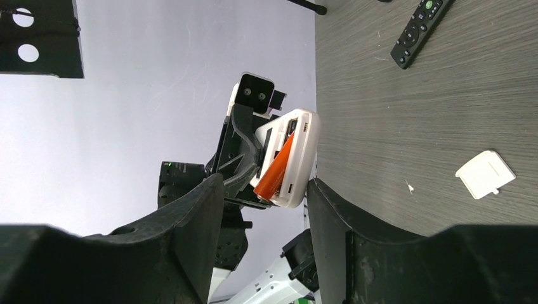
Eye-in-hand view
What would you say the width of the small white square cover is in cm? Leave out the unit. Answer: 4.8
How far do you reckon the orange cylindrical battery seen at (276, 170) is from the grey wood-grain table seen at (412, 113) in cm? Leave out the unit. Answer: 30.9
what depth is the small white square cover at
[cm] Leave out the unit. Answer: 28.2
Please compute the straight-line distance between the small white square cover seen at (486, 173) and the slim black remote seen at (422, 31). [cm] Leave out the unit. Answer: 18.4
